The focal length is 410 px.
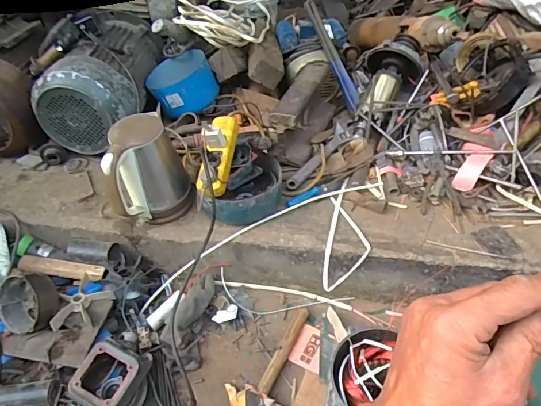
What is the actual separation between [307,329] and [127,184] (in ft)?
1.68

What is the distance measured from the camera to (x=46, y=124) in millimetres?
1100

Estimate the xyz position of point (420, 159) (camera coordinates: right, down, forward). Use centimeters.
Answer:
(38.7, -11.2, 107.0)

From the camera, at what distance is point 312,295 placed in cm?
99.1

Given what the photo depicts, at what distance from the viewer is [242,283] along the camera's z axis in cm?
103.2

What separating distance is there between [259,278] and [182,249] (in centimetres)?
19.7

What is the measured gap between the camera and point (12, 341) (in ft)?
2.82

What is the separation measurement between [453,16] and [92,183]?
1248 millimetres

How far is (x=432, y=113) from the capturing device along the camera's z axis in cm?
108.2

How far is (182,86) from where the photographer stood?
1.18 meters

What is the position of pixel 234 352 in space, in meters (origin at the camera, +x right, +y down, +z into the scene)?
(-0.079, 0.329, 0.911)

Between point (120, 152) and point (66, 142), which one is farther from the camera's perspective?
point (66, 142)

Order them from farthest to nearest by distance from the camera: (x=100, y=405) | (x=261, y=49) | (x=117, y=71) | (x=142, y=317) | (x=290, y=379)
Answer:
(x=261, y=49), (x=117, y=71), (x=142, y=317), (x=290, y=379), (x=100, y=405)

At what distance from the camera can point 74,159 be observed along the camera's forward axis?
117.6 cm

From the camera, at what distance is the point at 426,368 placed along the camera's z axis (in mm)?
242

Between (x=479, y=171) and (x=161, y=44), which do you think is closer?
(x=479, y=171)

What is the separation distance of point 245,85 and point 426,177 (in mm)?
626

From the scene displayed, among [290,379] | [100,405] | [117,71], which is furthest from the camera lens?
[117,71]

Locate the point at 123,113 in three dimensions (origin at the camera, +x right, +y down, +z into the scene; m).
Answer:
(-0.382, -0.234, 1.078)

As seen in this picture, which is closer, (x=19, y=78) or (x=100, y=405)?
(x=100, y=405)

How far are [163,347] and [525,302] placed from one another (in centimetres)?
82.3

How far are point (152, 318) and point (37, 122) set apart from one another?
62.4 cm

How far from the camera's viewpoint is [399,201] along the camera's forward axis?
0.99 m
